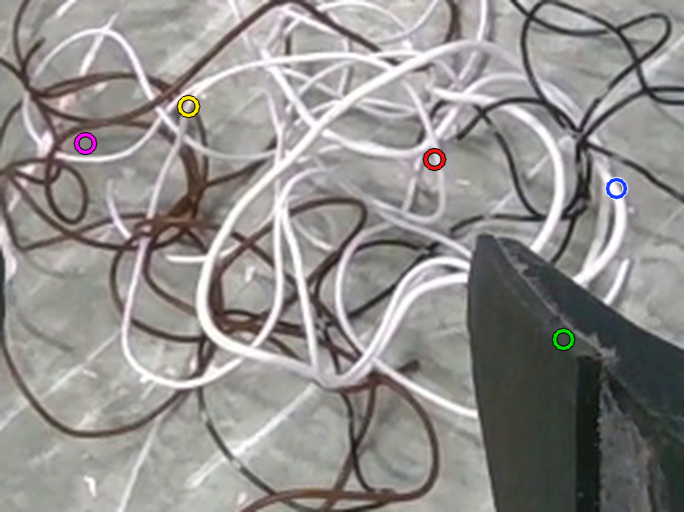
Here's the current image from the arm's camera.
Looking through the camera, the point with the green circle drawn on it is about 0.106 meters away.
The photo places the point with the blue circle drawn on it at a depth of 0.282 meters.
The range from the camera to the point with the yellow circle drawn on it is 0.345 meters.
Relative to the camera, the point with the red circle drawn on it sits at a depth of 0.321 meters.
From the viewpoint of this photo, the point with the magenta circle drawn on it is 0.355 meters away.
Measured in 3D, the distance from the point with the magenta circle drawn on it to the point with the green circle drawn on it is 0.272 meters.
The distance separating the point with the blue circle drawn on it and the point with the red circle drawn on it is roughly 0.057 meters.
